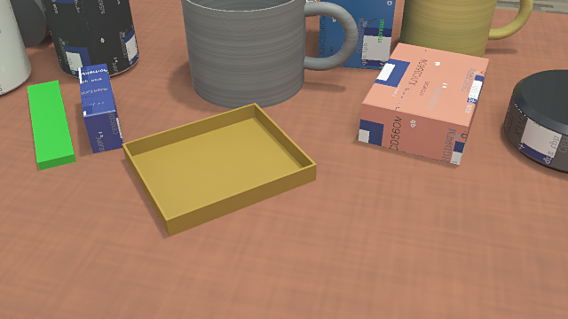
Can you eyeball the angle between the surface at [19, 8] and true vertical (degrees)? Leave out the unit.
0
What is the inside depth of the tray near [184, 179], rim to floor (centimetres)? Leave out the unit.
1
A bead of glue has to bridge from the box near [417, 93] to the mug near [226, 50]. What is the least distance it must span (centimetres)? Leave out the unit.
3
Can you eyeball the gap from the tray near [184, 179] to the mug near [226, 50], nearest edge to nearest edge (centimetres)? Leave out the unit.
1
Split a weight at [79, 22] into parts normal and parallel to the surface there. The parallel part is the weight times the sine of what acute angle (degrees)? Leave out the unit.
90
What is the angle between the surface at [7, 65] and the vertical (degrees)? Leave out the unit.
0
